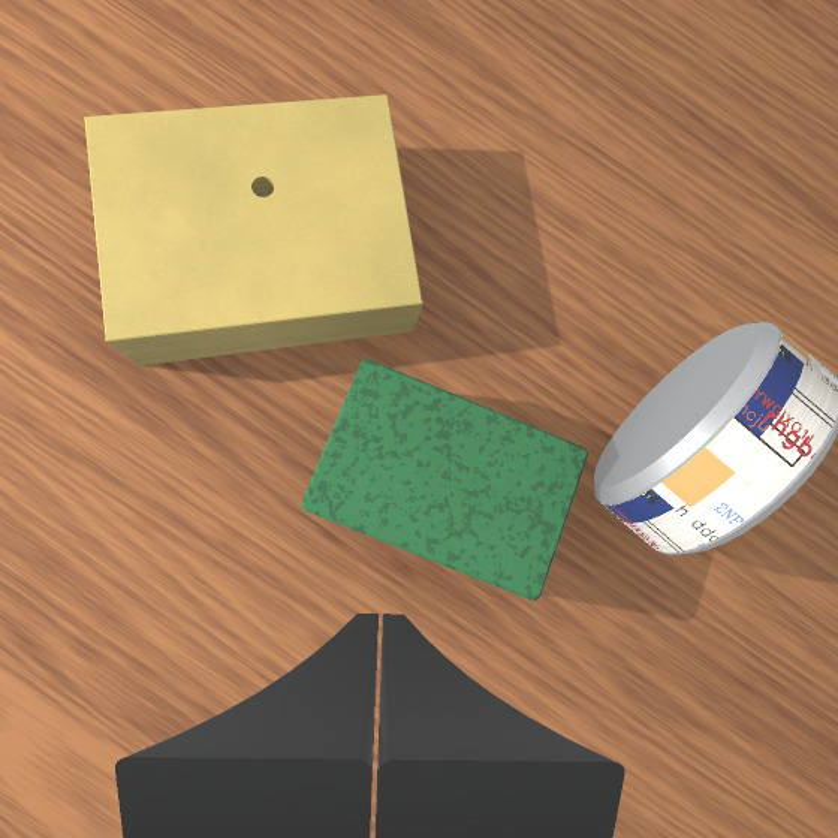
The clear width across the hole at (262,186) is 0.3 inches.
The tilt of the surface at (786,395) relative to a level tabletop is 8°.
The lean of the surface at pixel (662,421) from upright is 0°.
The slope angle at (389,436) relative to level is 0°.
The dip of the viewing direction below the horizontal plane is 79°.
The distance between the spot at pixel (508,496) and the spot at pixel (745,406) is 3.1 inches.
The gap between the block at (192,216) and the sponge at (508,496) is 0.8 inches.
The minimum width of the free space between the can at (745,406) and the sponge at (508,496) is 0.4 inches.
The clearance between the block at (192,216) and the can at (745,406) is 3.6 inches.
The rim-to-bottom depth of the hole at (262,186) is 0.5 inches.
